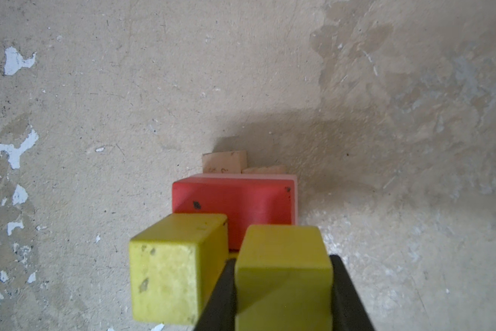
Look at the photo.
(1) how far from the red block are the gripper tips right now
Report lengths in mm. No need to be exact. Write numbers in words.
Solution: Thirty-eight millimetres.
